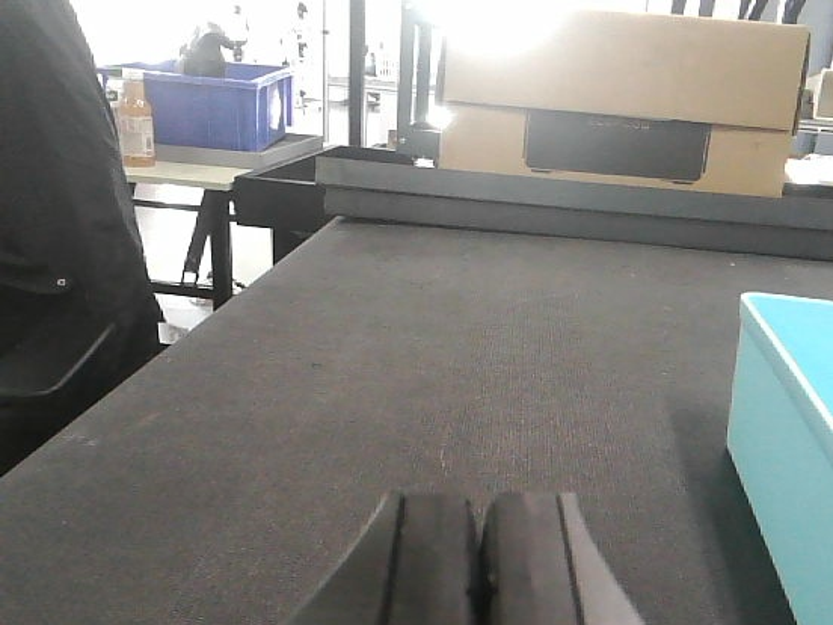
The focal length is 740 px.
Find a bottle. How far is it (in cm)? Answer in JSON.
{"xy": [136, 123], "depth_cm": 135.4}
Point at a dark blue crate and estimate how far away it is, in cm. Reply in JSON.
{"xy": [204, 106], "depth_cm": 144.6}
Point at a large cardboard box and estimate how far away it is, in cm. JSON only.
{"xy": [617, 97], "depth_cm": 93.1}
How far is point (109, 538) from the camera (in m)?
0.359
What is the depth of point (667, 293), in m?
0.768
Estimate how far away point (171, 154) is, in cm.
146.9
